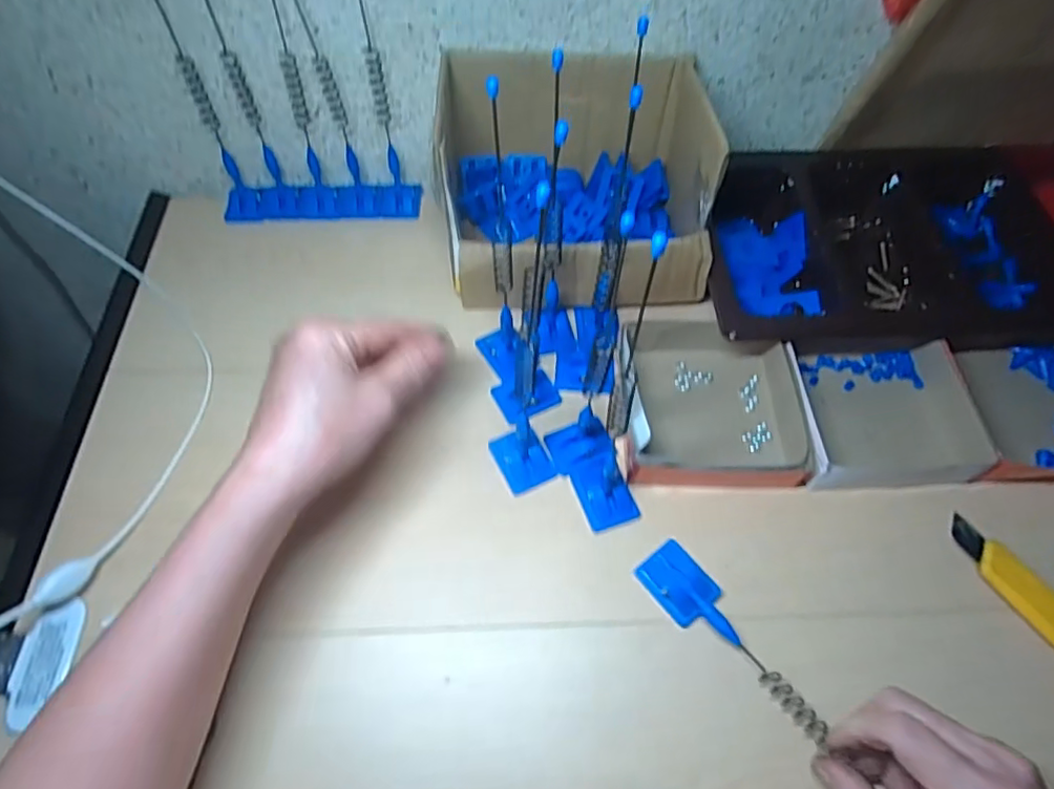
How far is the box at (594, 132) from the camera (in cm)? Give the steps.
Opposite edges: (433, 174), (723, 174)
True span ≈ 23.2 cm
Apparent span = 723 - 433 = 290 px
Focal length ≈ 610 px
Depth = focal length * true span / apparent span = 610 * 23.2 / 290 = 48.8 cm
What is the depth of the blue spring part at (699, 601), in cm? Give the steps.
Opposite edges: (650, 554), (825, 740)
True span ≈ 15.1 cm
Apparent span = sqrt((825 - 650)^2 + (740 - 554)^2) = 255 px
Depth = focal length * true span / apparent span = 610 * 15.1 / 255 = 36.1 cm
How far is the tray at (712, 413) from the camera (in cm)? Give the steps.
Opposite edges: (630, 424), (809, 424)
True span ≈ 13.0 cm
Apparent span = 809 - 630 = 179 px
Depth = focal length * true span / apparent span = 610 * 13.0 / 179 = 44.3 cm
